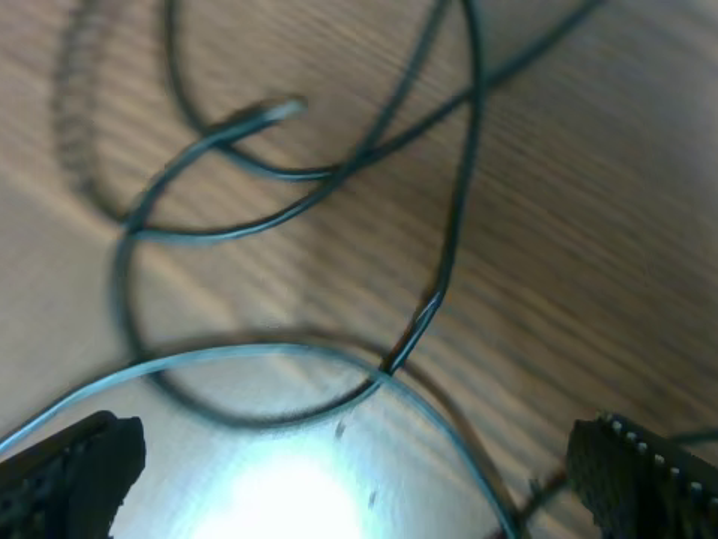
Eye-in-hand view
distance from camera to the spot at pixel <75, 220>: 200 mm
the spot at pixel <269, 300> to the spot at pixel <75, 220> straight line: 89 mm
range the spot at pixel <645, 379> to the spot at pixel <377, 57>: 166 mm
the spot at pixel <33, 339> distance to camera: 197 mm
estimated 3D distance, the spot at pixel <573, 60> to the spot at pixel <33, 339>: 248 mm
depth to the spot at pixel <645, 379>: 185 mm
